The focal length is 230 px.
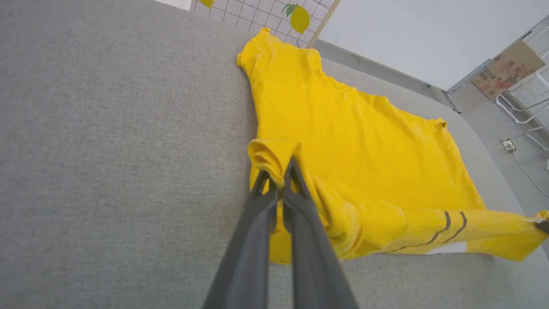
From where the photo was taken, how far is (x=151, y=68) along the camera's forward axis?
0.24 m

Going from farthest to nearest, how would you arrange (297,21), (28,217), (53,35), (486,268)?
1. (297,21)
2. (486,268)
3. (53,35)
4. (28,217)

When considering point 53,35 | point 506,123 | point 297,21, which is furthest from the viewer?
point 506,123

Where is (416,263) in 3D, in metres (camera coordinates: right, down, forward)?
(0.166, 0.128, 0.264)

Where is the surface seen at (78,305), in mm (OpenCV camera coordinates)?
(-121, 94, 133)

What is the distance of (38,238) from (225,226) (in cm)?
12.4

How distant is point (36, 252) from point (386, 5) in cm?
132.4

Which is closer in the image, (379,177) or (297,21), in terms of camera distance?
(379,177)

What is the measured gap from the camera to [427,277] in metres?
0.26

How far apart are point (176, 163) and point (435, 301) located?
31.8 centimetres

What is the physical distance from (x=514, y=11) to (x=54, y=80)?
70.90 inches

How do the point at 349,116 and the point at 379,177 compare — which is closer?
the point at 379,177

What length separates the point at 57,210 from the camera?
148mm

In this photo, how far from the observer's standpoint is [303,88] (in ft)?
1.07

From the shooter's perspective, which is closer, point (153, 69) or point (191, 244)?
point (191, 244)

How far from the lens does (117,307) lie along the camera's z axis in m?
0.14

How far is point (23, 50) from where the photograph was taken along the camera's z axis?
0.19 metres

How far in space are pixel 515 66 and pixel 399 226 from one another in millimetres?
2939

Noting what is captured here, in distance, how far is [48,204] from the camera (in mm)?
148

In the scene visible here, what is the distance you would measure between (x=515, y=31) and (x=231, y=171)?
5.947 feet

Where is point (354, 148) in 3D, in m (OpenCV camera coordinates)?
(0.106, -0.008, 0.303)

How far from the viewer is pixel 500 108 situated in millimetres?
2256

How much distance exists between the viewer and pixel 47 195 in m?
0.15
